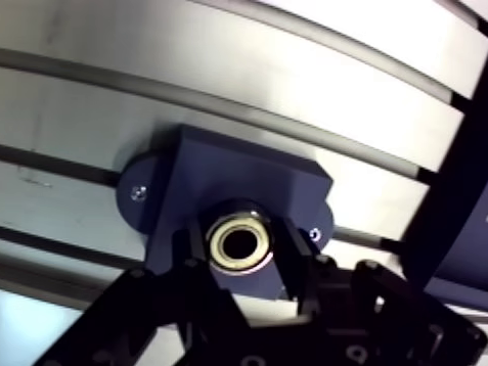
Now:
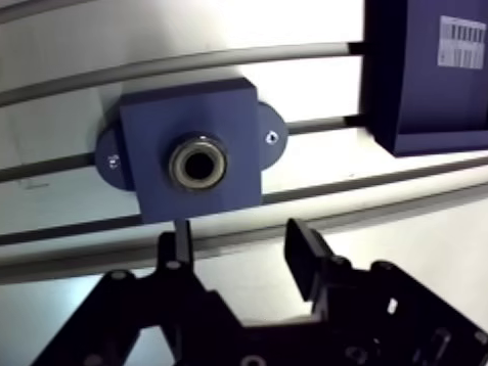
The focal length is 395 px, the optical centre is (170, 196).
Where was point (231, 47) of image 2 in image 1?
[318, 126]
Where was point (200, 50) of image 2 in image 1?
[290, 115]
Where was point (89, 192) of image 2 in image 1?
[91, 214]
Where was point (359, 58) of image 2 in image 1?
[425, 188]
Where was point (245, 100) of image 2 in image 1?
[316, 188]
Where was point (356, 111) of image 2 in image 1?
[398, 238]
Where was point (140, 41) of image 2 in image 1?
[231, 74]
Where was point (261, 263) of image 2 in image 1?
hidden
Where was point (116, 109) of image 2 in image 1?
[171, 138]
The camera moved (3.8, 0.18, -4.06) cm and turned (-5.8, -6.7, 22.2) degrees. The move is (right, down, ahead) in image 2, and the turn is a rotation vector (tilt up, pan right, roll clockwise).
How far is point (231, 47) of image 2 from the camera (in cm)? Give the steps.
Match in image 1: (318, 126)
Lens distortion: too large to triangulate
Estimated depth ~ 21.3 cm
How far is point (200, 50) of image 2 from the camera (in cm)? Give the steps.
Match in image 1: (290, 115)
Lens distortion: too large to triangulate
Estimated depth ~ 21.3 cm
